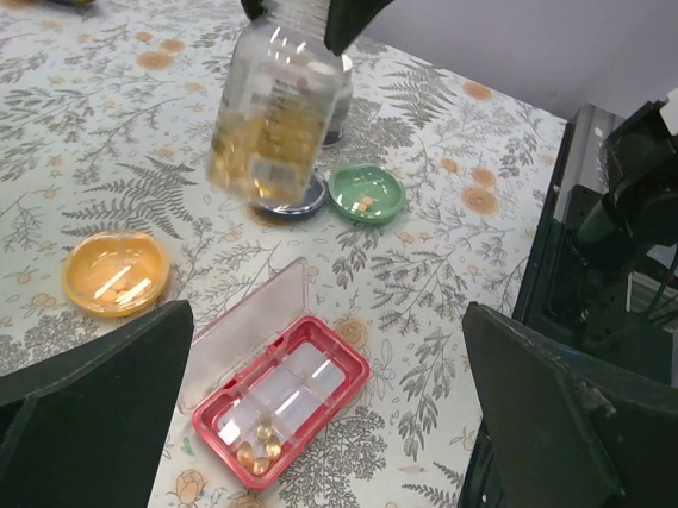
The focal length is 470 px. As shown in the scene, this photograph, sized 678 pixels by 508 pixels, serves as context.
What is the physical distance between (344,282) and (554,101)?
1.536ft

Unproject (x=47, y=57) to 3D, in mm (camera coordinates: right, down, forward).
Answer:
(-323, -218, 509)

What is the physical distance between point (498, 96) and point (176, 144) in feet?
1.389

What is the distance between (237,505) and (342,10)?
271 millimetres

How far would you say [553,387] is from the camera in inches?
3.55

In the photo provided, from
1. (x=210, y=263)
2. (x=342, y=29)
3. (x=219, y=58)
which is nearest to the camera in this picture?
(x=342, y=29)

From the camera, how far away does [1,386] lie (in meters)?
0.080

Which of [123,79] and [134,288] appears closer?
[134,288]

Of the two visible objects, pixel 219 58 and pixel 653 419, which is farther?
pixel 219 58

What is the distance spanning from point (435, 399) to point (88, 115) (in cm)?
42.2

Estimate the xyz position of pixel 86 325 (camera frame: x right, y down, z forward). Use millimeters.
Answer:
(-180, 51, 329)

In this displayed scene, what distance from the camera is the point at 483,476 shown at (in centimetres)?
31.9

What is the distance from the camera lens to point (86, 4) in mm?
569

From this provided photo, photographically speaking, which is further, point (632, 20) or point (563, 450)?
point (632, 20)

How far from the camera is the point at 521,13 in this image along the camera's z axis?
1.991 ft

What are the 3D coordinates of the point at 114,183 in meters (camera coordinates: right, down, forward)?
(-0.201, -0.063, 0.414)

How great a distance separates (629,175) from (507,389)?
0.327 m

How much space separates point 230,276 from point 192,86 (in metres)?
0.266

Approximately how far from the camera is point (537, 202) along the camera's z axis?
1.660ft

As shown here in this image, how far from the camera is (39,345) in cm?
31.4

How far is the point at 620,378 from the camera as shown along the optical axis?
0.086 metres

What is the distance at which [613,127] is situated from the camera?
63.5 cm

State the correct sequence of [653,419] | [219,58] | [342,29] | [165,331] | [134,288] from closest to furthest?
1. [653,419]
2. [165,331]
3. [342,29]
4. [134,288]
5. [219,58]
